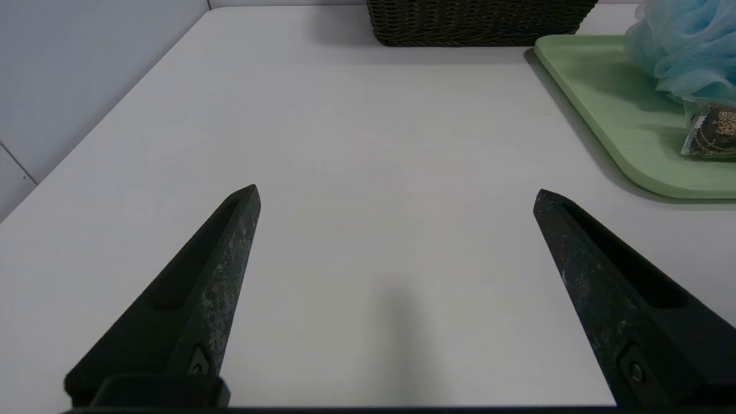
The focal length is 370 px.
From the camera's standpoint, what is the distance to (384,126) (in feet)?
1.032

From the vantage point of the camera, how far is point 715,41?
280mm

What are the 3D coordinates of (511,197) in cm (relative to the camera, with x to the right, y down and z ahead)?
(9.7, -0.8, 24.8)

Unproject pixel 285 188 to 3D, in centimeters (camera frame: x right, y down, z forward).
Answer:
(-5.7, -1.5, 26.1)

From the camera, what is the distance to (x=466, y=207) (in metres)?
0.243

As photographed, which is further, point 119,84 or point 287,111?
point 119,84

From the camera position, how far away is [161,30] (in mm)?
436

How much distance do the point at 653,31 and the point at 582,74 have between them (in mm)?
64

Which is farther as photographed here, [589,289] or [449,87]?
[449,87]

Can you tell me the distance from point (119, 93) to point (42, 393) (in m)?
0.299

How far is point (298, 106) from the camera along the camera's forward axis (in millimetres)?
342

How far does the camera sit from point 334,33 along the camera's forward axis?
0.470m

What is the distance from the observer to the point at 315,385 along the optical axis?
165mm

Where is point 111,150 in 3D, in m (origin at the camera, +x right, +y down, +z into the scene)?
(-0.208, -0.048, 0.299)

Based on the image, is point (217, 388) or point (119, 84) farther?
point (119, 84)

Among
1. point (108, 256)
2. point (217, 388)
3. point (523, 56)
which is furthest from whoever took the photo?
point (523, 56)

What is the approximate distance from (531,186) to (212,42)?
41.6cm

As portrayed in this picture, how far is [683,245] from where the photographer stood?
216mm

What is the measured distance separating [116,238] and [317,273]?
0.436 ft

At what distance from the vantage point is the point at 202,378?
0.060 metres

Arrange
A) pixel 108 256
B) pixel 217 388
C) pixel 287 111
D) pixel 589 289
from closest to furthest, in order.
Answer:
pixel 217 388 < pixel 589 289 < pixel 108 256 < pixel 287 111

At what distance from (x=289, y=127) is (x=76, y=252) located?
17.4cm

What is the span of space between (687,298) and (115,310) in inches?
9.27
